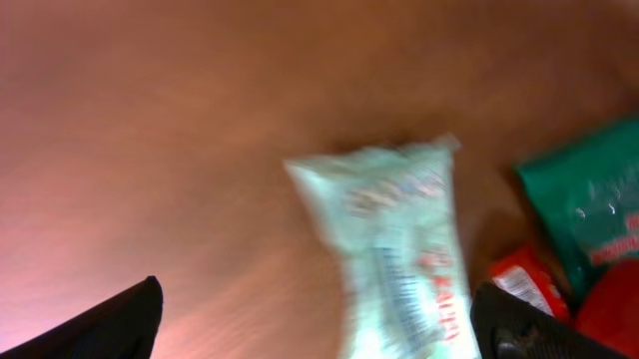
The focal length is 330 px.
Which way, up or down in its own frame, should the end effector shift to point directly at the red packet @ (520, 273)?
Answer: Down.
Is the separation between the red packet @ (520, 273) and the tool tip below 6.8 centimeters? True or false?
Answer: False.
